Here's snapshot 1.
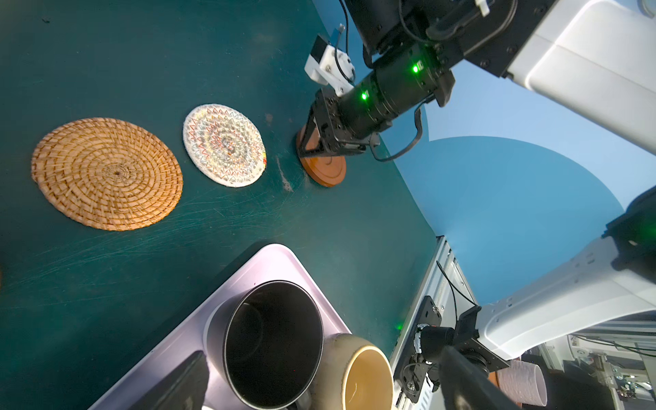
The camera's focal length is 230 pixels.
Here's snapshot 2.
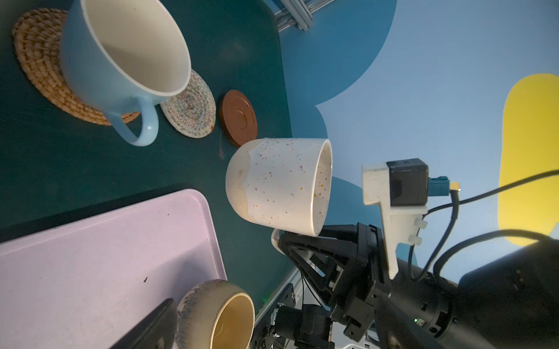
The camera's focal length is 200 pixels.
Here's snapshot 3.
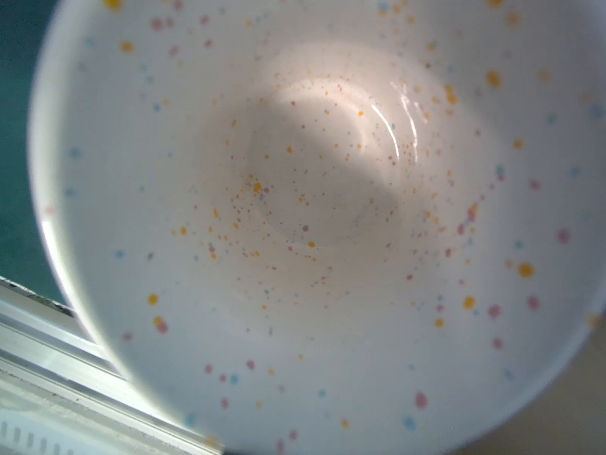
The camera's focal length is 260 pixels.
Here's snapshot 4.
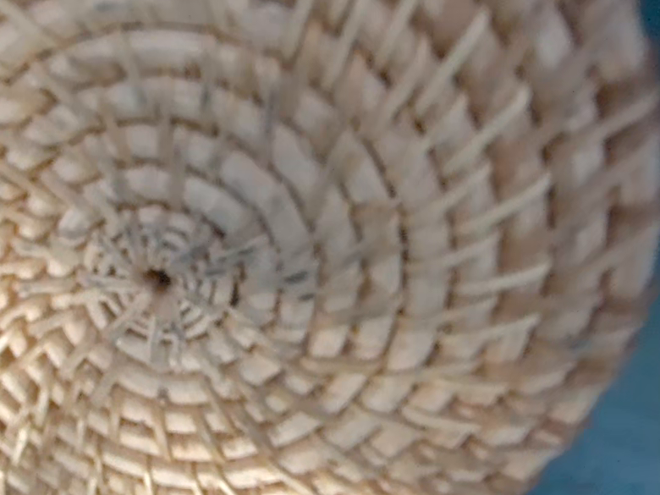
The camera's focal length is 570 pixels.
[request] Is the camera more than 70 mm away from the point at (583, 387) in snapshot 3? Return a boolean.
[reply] true
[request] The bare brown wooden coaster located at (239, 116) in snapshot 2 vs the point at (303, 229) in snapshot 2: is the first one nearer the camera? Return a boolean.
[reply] false
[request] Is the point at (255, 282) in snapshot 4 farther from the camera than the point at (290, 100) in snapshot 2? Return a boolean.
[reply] false
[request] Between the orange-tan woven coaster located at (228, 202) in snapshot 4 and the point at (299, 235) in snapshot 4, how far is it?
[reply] approximately 9 mm
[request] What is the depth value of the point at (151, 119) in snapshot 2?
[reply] approximately 170 mm
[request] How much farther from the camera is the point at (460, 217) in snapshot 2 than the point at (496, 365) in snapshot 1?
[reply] 169 mm
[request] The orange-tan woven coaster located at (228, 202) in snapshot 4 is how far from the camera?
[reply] approximately 68 mm
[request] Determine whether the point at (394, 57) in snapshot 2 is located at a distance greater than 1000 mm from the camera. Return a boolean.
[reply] false
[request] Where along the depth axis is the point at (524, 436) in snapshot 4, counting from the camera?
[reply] approximately 77 mm
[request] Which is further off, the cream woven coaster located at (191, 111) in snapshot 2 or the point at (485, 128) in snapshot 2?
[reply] the point at (485, 128) in snapshot 2
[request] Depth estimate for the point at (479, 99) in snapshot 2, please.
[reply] approximately 455 mm
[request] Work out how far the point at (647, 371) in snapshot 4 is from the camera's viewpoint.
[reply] approximately 82 mm
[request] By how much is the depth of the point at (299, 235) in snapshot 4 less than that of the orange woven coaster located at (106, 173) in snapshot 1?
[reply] 144 mm
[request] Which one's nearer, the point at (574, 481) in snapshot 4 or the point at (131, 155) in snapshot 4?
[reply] the point at (131, 155) in snapshot 4
